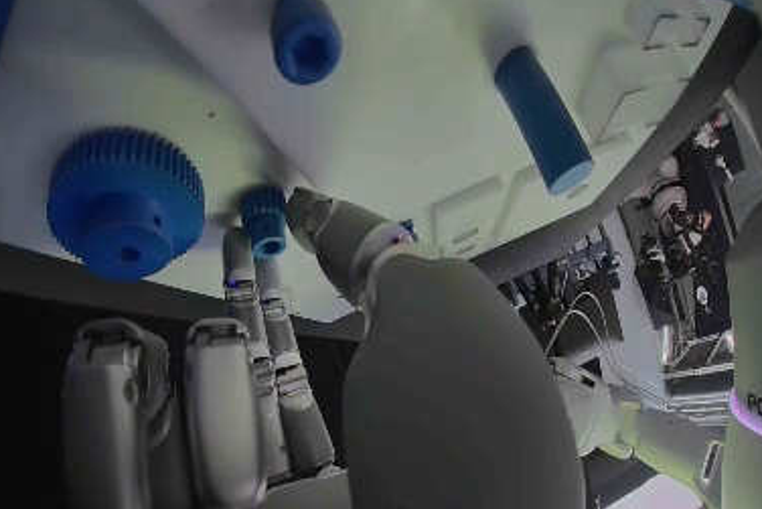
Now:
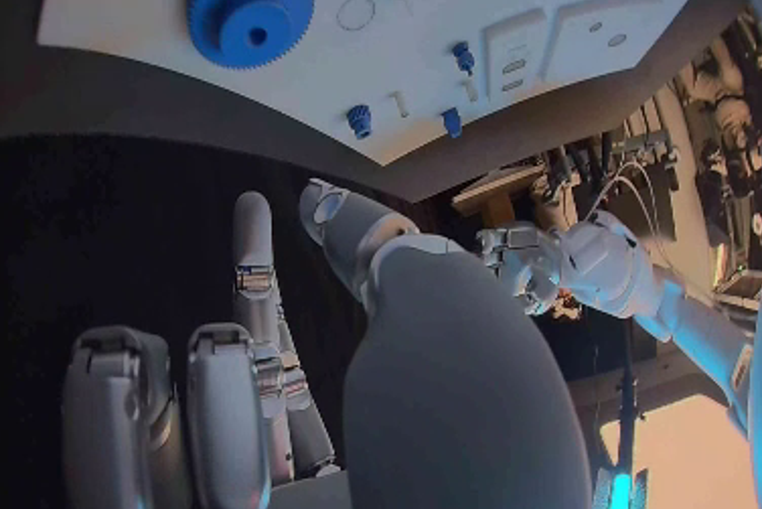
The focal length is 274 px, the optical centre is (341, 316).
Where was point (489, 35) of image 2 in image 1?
[438, 211]
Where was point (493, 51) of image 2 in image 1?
[442, 226]
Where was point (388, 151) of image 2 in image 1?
[327, 314]
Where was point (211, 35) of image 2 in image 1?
[82, 240]
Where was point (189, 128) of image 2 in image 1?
[97, 297]
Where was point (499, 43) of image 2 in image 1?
[449, 218]
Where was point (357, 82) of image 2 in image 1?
[283, 265]
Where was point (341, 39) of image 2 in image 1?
hidden
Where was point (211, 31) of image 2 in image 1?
[81, 235]
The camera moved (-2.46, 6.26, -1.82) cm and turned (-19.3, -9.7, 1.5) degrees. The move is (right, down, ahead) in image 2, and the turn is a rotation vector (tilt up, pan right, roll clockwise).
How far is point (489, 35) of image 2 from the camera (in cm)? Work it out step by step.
In image 1: (438, 211)
Lens distortion: too large to triangulate
Estimated depth ≈ 15.0 cm
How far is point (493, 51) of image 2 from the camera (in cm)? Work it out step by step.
In image 1: (442, 226)
Lens distortion: too large to triangulate
Estimated depth ≈ 16.5 cm
